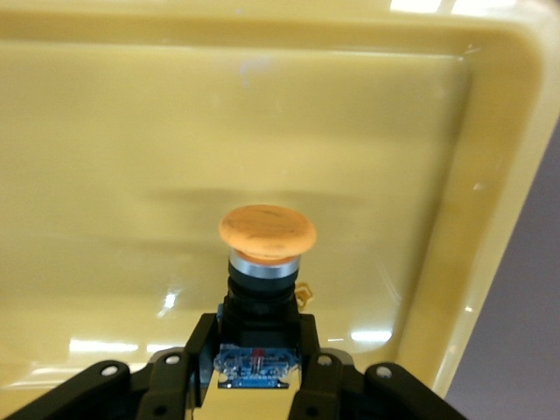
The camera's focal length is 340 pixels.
Input: Tell me the x, y and z of the orange-yellow button as seen from the camera, in cm, with x right, y forward, z up.
Output: [-0.4, 13.0, -0.9]
